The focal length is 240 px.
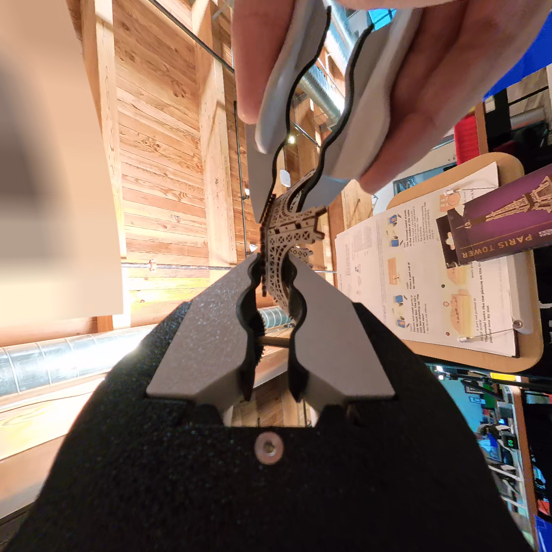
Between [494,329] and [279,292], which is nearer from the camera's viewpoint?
[279,292]

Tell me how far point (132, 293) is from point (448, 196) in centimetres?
258.6

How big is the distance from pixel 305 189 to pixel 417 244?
451mm

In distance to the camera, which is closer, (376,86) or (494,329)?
(376,86)

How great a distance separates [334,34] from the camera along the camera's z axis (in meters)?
5.119

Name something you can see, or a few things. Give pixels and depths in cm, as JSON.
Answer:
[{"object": "purple model box", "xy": [514, 217], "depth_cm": 33.1}, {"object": "instruction sheet", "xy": [436, 273], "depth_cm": 46.2}]

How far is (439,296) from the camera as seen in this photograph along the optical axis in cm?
45.6

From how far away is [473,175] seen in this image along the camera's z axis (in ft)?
1.314

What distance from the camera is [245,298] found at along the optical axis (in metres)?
0.099

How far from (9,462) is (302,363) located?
2098 mm

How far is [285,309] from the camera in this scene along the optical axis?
13.4 cm

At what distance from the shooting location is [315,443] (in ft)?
0.165

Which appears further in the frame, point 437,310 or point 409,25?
point 437,310

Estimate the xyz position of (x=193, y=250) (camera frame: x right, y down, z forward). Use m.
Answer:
(-1.017, -0.307, 2.975)

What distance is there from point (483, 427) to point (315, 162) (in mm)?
4792

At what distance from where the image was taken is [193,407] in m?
0.061

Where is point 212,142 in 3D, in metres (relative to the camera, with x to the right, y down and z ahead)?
(-0.805, -1.687, 3.093)

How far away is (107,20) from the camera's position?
208.7 centimetres
